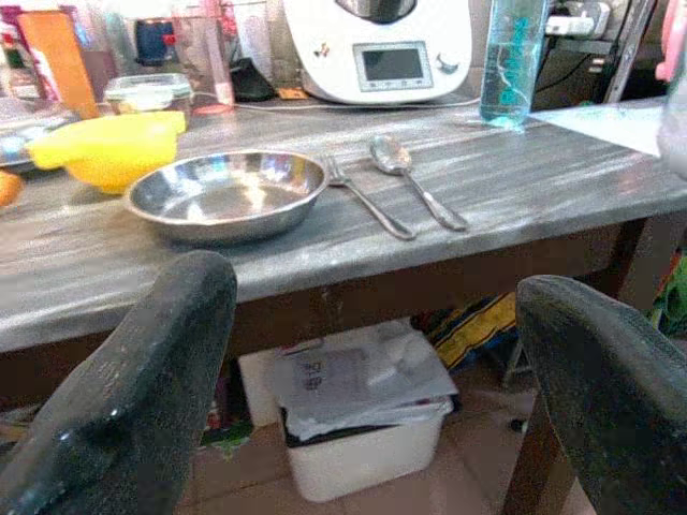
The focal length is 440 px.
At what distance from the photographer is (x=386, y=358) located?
84.9 centimetres

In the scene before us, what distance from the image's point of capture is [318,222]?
1.175 ft

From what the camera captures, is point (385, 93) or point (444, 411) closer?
point (385, 93)

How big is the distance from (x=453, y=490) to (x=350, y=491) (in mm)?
211

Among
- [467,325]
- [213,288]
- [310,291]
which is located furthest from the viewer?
[467,325]

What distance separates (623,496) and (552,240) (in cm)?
34.2

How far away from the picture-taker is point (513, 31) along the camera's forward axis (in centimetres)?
54.4

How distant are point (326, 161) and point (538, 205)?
0.739ft

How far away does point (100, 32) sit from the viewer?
67.3cm

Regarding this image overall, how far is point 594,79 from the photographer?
775mm

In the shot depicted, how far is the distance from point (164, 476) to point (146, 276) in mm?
255

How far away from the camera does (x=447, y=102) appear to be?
730mm

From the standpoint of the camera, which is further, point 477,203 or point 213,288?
point 477,203

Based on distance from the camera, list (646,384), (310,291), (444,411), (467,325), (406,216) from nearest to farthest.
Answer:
(646,384), (310,291), (406,216), (444,411), (467,325)

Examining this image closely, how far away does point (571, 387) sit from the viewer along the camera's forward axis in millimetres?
79

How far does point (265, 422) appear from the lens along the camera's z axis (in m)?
1.020

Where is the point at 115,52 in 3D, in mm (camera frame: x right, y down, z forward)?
(-398, -347, 735)

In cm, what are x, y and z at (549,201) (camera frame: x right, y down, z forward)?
(17.5, -4.8, 38.2)

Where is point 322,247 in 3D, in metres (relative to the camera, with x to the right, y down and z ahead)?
(-0.020, -0.007, 0.326)

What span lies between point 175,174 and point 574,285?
366 mm

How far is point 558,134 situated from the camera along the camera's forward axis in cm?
55.5

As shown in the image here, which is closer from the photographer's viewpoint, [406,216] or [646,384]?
[646,384]

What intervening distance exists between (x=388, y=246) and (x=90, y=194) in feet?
0.985
